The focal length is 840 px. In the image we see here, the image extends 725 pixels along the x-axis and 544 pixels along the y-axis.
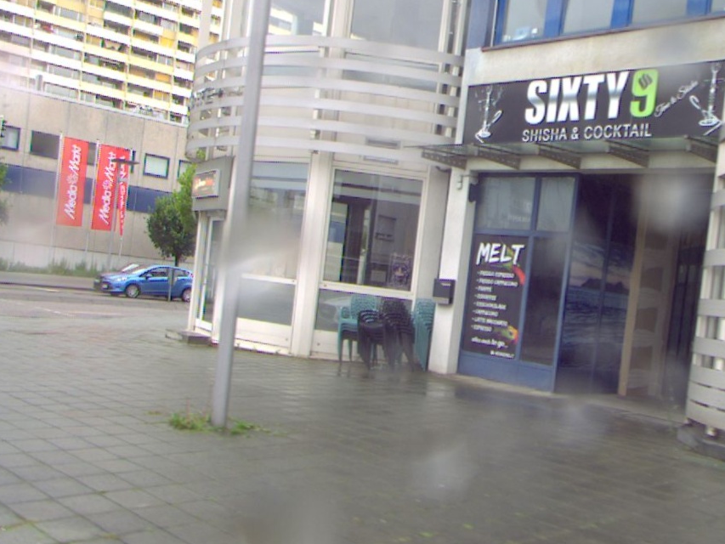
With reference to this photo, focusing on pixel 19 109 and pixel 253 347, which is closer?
pixel 253 347

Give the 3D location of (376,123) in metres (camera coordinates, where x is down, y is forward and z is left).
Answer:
(-2.37, 14.24, -0.29)

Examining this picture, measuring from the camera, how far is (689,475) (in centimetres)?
664

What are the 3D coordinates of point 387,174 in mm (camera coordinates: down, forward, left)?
(-1562, 14178, -449)

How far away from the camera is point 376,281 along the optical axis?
57.3 ft

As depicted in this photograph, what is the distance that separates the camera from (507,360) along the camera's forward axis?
484 inches

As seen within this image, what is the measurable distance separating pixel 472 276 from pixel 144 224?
51.4 m

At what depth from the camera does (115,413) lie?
7508 mm

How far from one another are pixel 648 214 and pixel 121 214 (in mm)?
45087

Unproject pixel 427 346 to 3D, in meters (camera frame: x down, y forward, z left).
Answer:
(1.14, 13.34, -1.06)

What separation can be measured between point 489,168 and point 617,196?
1.98 metres

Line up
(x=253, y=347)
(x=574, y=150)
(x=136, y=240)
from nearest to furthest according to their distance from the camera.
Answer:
(x=574, y=150), (x=253, y=347), (x=136, y=240)

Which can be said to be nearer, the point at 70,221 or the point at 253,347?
the point at 253,347

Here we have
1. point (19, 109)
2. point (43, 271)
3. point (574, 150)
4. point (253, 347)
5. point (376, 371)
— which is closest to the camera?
point (574, 150)

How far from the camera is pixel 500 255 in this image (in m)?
12.7

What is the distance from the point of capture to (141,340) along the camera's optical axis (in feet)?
49.4

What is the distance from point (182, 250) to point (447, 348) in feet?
154

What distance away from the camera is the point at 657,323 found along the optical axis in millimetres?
13013

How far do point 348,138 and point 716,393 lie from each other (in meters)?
8.19

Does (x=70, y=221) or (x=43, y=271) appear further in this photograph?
(x=70, y=221)

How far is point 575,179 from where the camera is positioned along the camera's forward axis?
1165 centimetres

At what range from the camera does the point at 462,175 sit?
43.0 ft

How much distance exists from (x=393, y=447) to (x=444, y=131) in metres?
8.13
